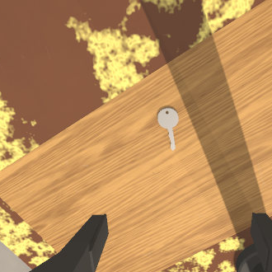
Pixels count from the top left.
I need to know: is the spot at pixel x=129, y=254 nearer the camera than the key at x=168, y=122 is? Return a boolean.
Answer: false
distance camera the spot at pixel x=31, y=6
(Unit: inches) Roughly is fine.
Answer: 13 inches
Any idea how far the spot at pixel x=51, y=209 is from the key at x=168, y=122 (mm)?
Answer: 212 millimetres
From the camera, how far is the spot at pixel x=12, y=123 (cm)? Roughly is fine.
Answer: 39 centimetres
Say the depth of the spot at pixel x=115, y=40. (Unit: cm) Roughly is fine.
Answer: 34 centimetres
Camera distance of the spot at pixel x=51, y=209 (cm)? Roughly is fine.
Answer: 43 centimetres
